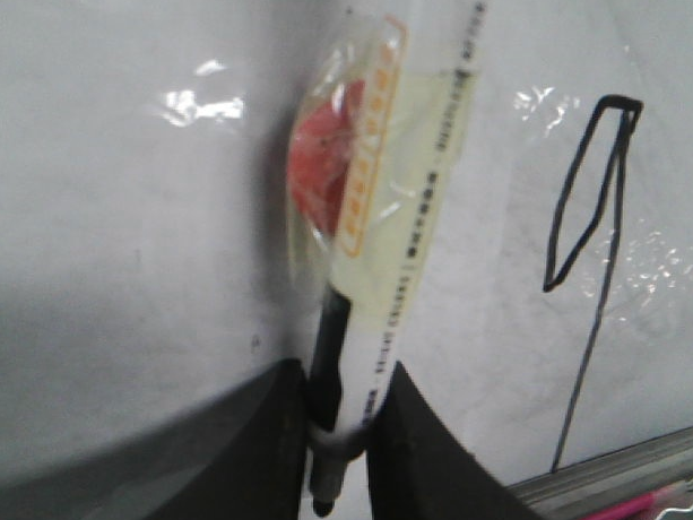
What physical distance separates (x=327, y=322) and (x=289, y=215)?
0.02 m

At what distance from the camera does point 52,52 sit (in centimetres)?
8.8

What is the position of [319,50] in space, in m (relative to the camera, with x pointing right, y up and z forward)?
(-0.005, 0.039, 0.103)

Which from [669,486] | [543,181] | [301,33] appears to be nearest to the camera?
[301,33]

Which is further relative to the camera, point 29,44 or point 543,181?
point 543,181

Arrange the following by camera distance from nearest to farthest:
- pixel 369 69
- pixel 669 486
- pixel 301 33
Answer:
pixel 369 69 → pixel 301 33 → pixel 669 486

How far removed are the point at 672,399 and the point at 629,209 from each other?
8.3 cm

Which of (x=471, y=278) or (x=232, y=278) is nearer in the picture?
(x=232, y=278)

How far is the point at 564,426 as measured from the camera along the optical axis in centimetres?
17.7

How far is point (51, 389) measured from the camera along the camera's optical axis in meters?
0.11

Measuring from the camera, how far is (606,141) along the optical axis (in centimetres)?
14.2

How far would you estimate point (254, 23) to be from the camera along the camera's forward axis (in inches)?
3.85

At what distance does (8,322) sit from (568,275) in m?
0.13

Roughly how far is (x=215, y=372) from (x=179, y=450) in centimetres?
1.9

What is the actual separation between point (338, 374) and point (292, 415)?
0.01m

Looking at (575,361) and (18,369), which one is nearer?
(18,369)

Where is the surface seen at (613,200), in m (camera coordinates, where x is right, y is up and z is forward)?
(0.071, 0.016, 0.150)

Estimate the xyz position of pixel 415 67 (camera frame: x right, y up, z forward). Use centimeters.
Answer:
(0.9, 2.5, 7.2)

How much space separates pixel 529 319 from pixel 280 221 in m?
0.08

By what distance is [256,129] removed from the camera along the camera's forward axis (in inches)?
4.12

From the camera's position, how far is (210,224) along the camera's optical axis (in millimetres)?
108

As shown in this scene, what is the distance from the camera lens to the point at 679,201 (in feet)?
0.53

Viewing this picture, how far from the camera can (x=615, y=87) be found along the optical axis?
136 mm
